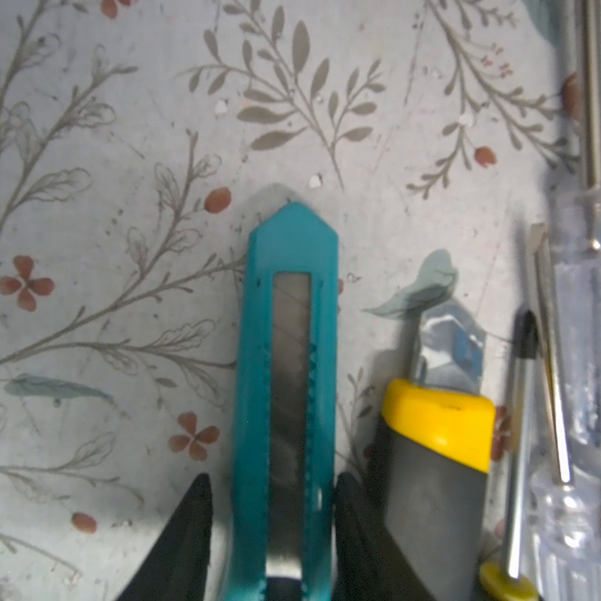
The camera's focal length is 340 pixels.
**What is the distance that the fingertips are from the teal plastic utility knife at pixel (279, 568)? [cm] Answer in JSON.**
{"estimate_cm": 1.7}

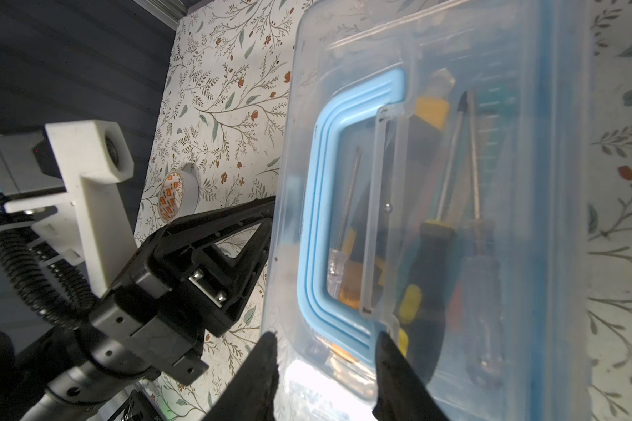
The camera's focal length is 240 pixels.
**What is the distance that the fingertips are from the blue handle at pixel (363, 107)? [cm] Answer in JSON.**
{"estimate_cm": 10.6}

